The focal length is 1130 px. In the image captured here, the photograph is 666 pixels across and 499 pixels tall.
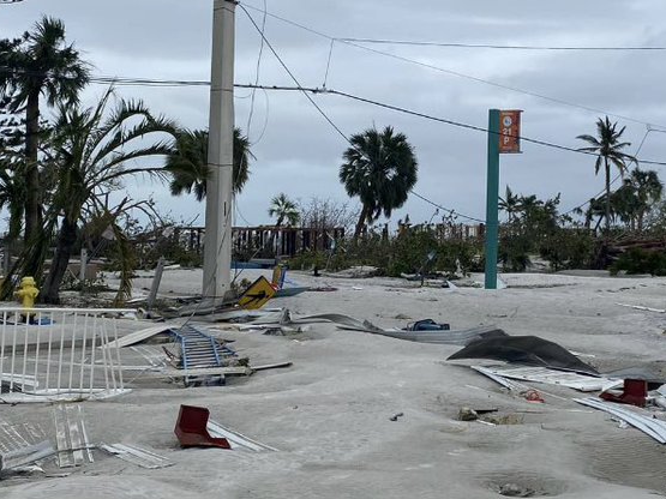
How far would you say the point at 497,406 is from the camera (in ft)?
36.8

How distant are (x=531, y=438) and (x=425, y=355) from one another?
5.05 metres

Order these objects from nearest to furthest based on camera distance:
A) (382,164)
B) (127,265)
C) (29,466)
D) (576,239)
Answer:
(29,466)
(127,265)
(576,239)
(382,164)

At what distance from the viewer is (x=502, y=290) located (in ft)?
84.2

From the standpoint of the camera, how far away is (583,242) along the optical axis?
40.1 m

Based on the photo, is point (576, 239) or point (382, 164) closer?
point (576, 239)

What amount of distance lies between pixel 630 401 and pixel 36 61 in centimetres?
2592

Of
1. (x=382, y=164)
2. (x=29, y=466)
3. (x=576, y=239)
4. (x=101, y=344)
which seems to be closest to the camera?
(x=29, y=466)

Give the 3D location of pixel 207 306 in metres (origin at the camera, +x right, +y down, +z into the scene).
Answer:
(-2.17, 0.97, 20.07)

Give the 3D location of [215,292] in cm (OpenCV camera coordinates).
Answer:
(-209, 75, 2072)

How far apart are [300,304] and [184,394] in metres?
9.82

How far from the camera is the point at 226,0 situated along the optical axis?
21.0m

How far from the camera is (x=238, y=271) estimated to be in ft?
78.1

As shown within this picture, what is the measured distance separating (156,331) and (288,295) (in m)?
7.11

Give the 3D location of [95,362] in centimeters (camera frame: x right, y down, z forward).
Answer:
(-253, 120, 1255)

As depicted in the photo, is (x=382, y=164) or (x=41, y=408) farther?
(x=382, y=164)

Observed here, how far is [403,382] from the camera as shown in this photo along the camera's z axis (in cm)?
1190

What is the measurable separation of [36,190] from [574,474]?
14389 millimetres

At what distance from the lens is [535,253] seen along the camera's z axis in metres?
40.3

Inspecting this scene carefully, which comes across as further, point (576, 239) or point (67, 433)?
point (576, 239)

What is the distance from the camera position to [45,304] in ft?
65.8

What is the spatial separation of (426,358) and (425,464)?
221 inches

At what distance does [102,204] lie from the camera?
66.3 ft
